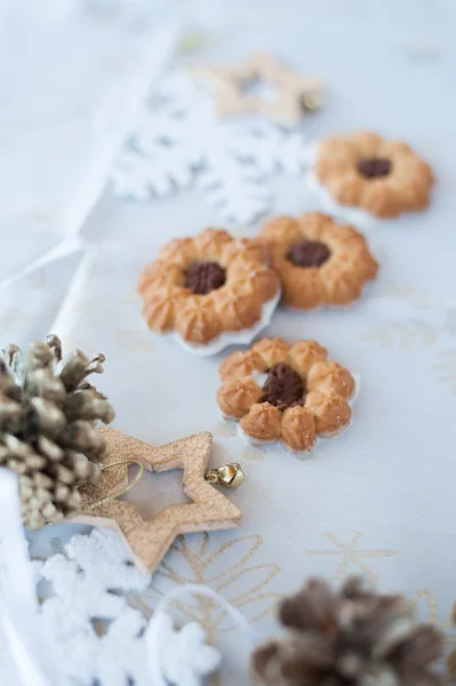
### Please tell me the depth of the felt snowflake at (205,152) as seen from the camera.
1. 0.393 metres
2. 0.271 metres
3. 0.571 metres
3

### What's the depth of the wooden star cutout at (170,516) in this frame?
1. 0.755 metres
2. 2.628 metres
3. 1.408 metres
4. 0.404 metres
4

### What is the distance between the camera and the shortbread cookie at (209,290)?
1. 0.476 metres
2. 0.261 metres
1

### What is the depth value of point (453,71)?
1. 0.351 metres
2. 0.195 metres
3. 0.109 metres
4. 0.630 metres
4

